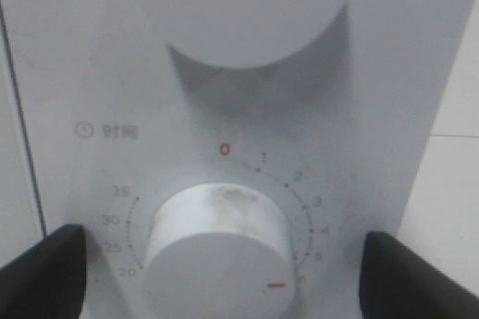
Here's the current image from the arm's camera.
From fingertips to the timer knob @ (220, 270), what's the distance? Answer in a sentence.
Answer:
From the fingertips, the distance to the timer knob @ (220, 270) comes to 15 mm.
